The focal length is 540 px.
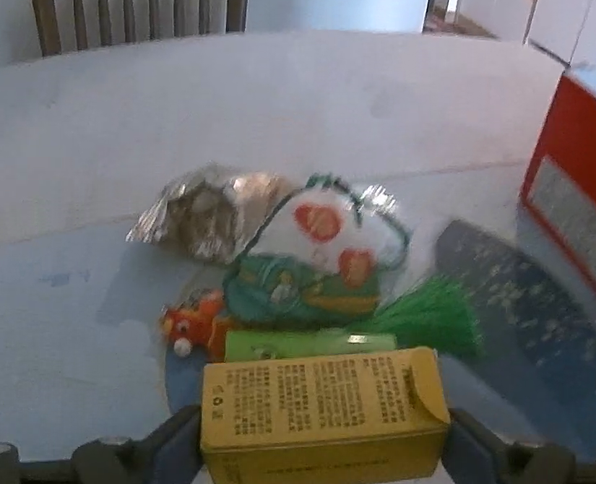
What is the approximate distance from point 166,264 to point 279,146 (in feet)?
0.456

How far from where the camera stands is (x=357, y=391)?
0.413ft

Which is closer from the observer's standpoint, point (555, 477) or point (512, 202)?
point (555, 477)

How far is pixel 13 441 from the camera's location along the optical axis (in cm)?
20.2

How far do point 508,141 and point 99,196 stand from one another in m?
0.314

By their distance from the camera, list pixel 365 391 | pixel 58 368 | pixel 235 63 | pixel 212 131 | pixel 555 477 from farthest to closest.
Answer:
pixel 235 63, pixel 212 131, pixel 58 368, pixel 365 391, pixel 555 477

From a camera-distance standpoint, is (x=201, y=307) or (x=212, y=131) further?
(x=212, y=131)

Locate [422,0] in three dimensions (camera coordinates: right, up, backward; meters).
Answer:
(0.310, 0.629, -1.264)

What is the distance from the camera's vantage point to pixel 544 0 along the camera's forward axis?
2.115 meters

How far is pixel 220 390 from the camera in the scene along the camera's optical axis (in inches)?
5.05

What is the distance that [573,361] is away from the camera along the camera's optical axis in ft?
0.829

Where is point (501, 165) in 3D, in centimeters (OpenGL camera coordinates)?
(15.2, 6.0, -38.4)

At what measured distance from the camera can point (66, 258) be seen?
29.1cm

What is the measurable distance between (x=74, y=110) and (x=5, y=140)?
66 millimetres

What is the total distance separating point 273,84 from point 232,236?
0.236 m

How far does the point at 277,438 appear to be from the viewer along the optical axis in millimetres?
117

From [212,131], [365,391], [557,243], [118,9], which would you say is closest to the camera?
[365,391]

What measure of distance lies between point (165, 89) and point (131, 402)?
12.30 inches

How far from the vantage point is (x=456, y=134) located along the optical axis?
413mm

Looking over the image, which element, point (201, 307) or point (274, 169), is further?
point (274, 169)

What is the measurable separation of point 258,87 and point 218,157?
0.114m

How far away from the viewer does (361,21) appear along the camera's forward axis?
1252 millimetres

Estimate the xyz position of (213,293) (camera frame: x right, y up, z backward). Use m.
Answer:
(-0.041, -0.024, -0.255)
